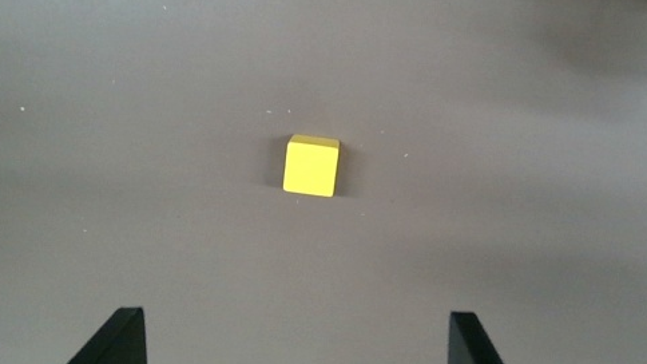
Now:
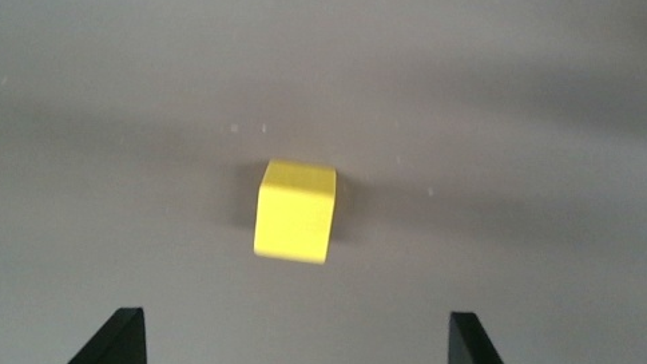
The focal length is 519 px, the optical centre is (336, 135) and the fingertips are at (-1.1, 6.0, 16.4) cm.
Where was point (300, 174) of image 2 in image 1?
[315, 140]
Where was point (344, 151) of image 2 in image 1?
[344, 127]
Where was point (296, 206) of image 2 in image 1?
[312, 156]
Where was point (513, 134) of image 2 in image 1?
[464, 112]
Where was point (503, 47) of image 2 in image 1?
[451, 52]
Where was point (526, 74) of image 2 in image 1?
[468, 70]
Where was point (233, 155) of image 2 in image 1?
[266, 132]
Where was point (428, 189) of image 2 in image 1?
[405, 154]
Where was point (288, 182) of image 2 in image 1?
[307, 142]
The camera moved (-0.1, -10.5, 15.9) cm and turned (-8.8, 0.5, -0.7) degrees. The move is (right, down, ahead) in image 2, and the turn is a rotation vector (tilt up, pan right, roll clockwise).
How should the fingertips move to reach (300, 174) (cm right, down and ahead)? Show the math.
In image 1: (315, 140)
Lens distortion: small
With the camera's turn undone = (315, 140) rotated by (8.8, -0.5, 0.7) degrees = (311, 59)
Shift in y = 59 - 174 = -115 px
Pixels from centre = 59 - 135 = -76 px
Depth = (focal length × move down - pixels from centre × move ahead) / shift = (519 × (-10.5) - (-76) × 15.9) / (-115) = (-5449.5 - (-1208.4)) / (-115) = -4241.1 / (-115) = 36.9 cm
Right of the camera = (x - centre x) × depth / focal length = (300 - 336) × 36.9 / 519 = -2.6 cm
Down from the camera = (y - centre y) × depth / focal length = (174 - 135) × 36.9 / 519 = 2.8 cm
Offset = (right, down, depth) - fingertips = (-2.6, 2.8, 36.9) - (-1.1, 6.0, 16.4) = (-1.5, -3.2, 20.5) cm
Between the fingers? no
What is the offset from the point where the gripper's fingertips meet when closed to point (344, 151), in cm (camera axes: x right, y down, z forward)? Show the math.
In image 1: (344, 127)
Lens distortion: small
With the camera's turn undone = (344, 127) rotated by (8.8, -0.5, 0.7) degrees = (340, 47)
Shift in y = 47 - 151 = -104 px
Pixels from centre = 47 - 135 = -88 px
Depth = (focal length × move down - pixels from centre × move ahead) / shift = (519 × (-10.5) - (-88) × 15.9) / (-104) = (-5449.5 - (-1399.2)) / (-104) = -4050.3 / (-104) = 38.9 cm
Right of the camera = (x - centre x) × depth / focal length = (344 - 336) × 38.9 / 519 = 0.6 cm
Down from the camera = (y - centre y) × depth / focal length = (151 - 135) × 38.9 / 519 = 1.2 cm
Offset = (right, down, depth) - fingertips = (0.6, 1.2, 38.9) - (-1.1, 6.0, 16.4) = (1.7, -4.8, 22.5) cm
Between the fingers? no
